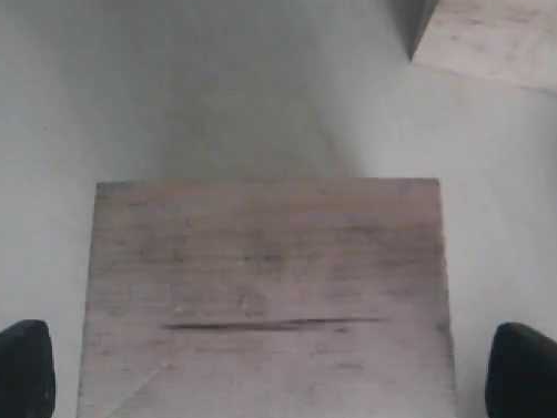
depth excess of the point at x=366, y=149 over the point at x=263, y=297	94 millimetres
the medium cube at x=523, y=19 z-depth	171 millimetres
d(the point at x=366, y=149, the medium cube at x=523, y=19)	67 millimetres
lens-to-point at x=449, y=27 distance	187 millimetres
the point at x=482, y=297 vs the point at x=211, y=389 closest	the point at x=211, y=389
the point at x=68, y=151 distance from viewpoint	214 millimetres
